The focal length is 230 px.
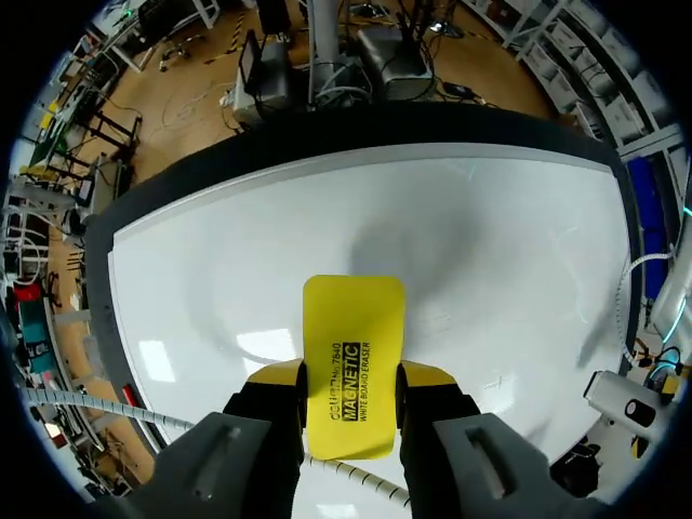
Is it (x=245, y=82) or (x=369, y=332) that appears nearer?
(x=369, y=332)

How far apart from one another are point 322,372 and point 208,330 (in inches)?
5.85

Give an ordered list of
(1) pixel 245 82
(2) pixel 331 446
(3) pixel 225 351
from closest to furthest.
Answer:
1. (2) pixel 331 446
2. (3) pixel 225 351
3. (1) pixel 245 82

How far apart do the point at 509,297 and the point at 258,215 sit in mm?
241

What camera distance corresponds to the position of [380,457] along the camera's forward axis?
8.4 cm

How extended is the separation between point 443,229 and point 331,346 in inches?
5.41

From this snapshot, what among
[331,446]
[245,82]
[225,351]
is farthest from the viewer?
[245,82]

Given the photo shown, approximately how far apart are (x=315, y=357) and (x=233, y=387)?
0.152 m

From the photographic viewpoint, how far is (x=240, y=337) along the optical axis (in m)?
0.176

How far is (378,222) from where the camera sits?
0.584 feet

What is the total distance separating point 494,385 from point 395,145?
0.841ft

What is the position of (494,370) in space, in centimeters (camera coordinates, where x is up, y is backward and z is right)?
(-10.7, -17.9, 14.4)

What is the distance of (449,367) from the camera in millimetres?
178

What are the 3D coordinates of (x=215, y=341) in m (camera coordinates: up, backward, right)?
(-0.071, -0.176, -0.126)

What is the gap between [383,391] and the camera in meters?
0.090

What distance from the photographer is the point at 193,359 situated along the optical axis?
0.176 m

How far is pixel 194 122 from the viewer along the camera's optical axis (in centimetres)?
93.5

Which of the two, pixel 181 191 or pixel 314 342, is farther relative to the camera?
pixel 181 191

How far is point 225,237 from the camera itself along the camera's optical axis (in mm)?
177

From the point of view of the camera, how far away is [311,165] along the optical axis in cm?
17.8

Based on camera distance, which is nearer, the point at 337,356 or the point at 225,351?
the point at 337,356

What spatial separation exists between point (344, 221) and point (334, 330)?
0.104 meters

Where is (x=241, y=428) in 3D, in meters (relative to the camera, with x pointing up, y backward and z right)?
(-0.046, -0.046, -0.031)
